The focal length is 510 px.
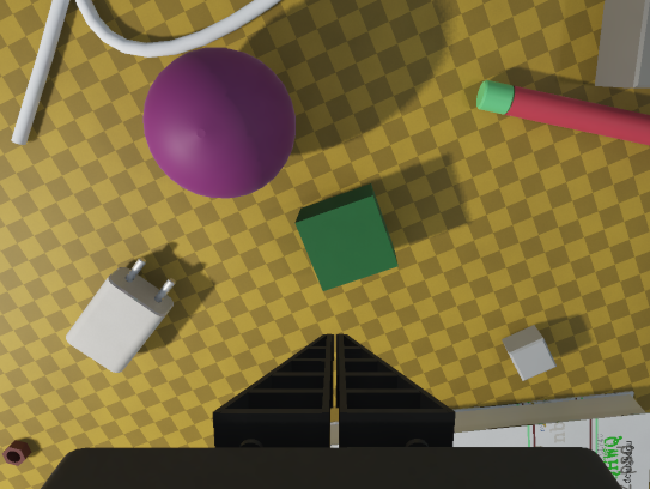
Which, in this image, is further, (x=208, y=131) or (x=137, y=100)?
(x=137, y=100)

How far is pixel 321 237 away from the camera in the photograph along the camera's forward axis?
25.3 cm

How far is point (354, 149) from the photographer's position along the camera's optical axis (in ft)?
0.87

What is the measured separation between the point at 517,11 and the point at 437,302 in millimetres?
157

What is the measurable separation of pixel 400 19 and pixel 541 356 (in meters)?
0.19

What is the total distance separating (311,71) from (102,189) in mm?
130

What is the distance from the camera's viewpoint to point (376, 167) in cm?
26.8

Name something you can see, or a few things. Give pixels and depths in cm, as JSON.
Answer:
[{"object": "plug", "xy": [120, 318], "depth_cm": 28.1}, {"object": "ball", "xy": [219, 122], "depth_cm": 20.0}, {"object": "marker", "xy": [601, 120], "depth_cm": 24.0}, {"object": "block", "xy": [346, 237], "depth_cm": 25.2}, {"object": "nut", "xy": [16, 457], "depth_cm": 33.8}]

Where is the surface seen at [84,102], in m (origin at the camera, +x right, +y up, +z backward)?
(-0.124, 0.073, -0.266)

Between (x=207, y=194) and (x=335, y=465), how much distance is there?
0.15 metres

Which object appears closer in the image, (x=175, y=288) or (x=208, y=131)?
(x=208, y=131)

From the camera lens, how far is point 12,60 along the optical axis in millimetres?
261

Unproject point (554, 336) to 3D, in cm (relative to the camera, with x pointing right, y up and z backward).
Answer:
(13.4, -5.3, -29.4)

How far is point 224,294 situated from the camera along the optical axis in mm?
297

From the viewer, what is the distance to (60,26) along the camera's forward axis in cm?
25.1

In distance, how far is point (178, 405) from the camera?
1.060 feet

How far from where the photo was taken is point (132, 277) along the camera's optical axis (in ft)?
0.93

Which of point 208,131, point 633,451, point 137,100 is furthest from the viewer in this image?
point 633,451
